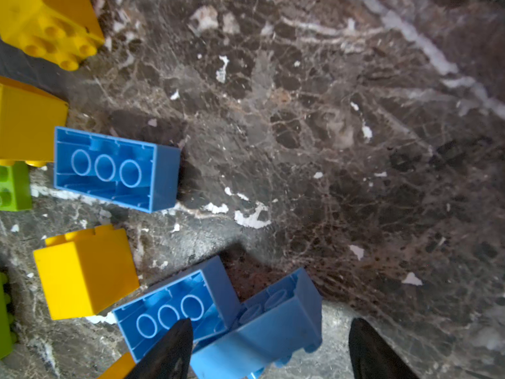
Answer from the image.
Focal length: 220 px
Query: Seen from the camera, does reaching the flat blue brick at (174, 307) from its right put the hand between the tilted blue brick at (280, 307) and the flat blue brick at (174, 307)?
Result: yes
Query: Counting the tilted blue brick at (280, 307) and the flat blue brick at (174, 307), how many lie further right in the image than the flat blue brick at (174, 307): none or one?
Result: one
